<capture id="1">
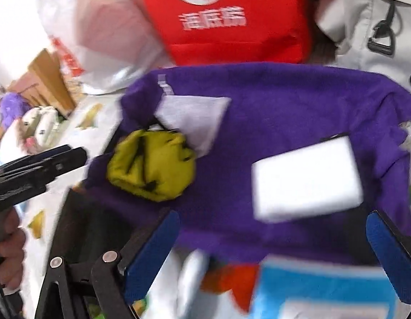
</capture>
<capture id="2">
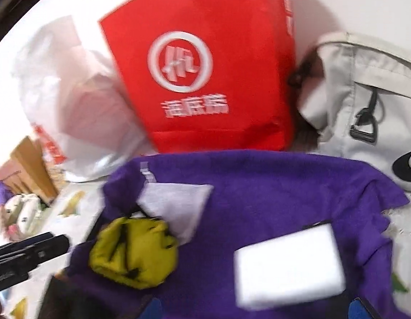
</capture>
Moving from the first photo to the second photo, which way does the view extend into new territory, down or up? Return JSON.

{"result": "up"}

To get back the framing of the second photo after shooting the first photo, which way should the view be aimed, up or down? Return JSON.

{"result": "up"}

